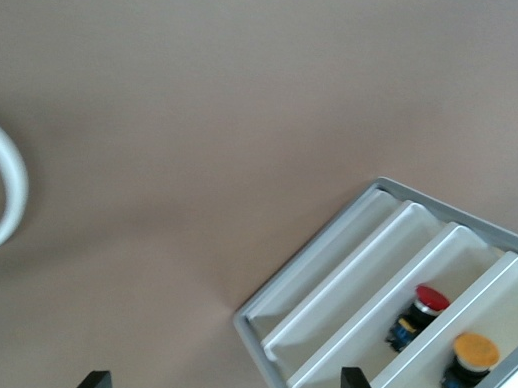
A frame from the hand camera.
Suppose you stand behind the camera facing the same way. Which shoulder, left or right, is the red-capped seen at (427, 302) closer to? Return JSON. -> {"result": "right"}
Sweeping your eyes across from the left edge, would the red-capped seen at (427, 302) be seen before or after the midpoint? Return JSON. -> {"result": "after"}
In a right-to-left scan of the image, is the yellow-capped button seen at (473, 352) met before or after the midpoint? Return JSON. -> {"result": "before"}
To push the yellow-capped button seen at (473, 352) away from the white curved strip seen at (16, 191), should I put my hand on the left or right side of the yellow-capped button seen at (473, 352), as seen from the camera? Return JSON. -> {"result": "left"}
